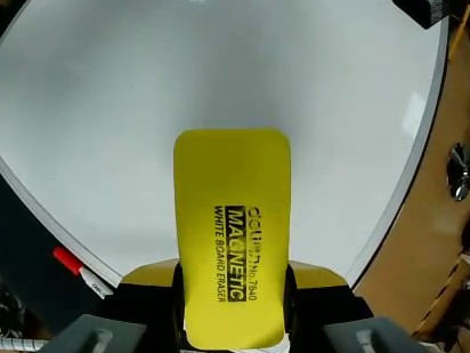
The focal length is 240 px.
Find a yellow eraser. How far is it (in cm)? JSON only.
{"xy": [232, 171], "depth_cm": 9.3}
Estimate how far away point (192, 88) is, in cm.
21.1
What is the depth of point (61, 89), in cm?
20.6
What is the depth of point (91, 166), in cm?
20.5
